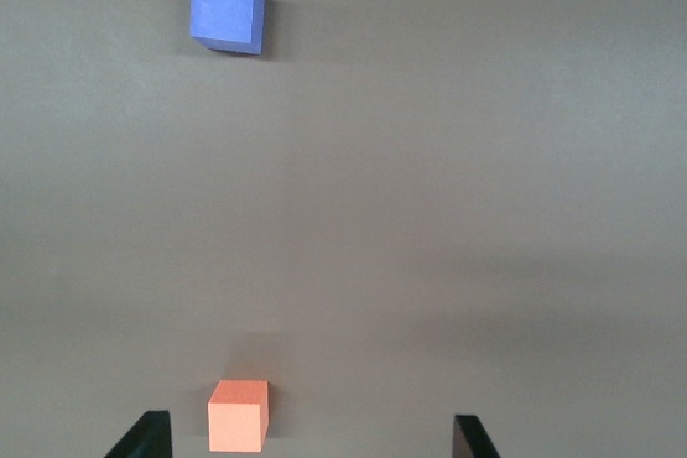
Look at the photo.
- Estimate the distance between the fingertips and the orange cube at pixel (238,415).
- 42.8 centimeters
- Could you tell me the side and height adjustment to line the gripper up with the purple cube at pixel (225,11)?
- Left 10.5 centimeters, then up 25.4 centimeters
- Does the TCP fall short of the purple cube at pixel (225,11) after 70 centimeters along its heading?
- No
